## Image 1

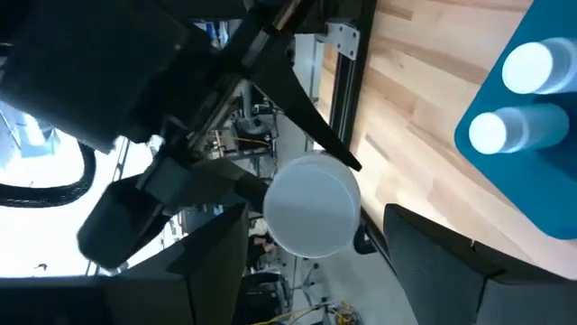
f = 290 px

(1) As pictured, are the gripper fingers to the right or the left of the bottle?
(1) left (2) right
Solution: (1) left
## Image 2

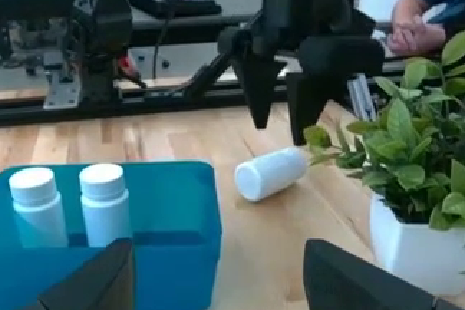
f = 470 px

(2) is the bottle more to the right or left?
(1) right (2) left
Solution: (2) left
